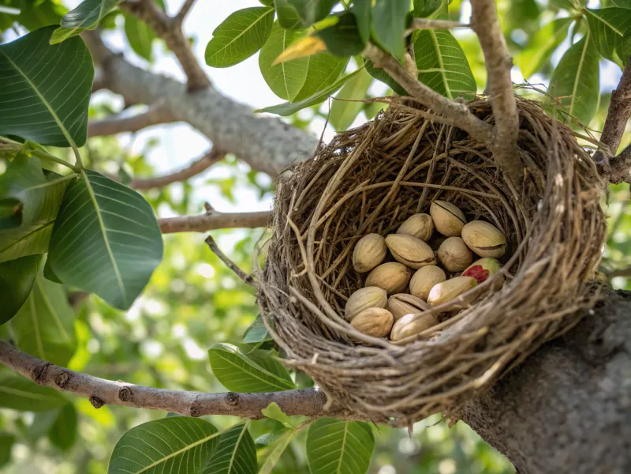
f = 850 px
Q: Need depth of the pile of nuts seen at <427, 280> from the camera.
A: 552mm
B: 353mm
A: B
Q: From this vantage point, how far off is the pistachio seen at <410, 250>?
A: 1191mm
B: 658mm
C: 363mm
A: C
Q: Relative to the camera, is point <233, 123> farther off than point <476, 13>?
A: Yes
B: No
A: A
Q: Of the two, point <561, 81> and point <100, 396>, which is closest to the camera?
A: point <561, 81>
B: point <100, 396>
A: B
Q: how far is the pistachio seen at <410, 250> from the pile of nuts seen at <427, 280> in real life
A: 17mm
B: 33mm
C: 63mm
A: A
